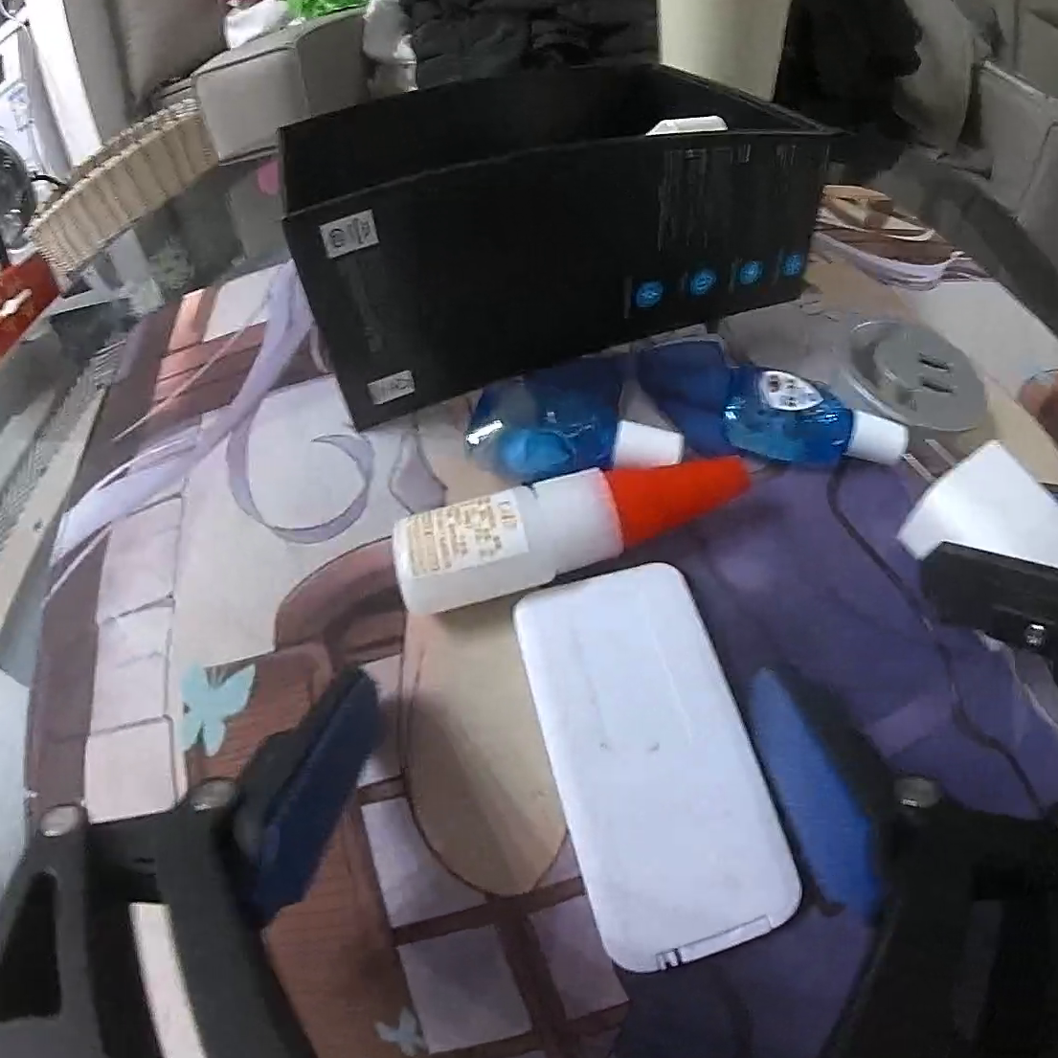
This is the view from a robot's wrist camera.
<question>Tell me the width of the red-capped glue bottle at 472,551 in the real world. I need it in cm.</question>
<answer>~2.1 centimeters</answer>
<question>how far apart the red-capped glue bottle at 472,551 and the white power bank at 679,841
I need it in cm.</question>
<answer>~7.4 centimeters</answer>
<question>how long the red-capped glue bottle at 472,551 in real life
I need it in cm.</question>
<answer>~8.6 centimeters</answer>
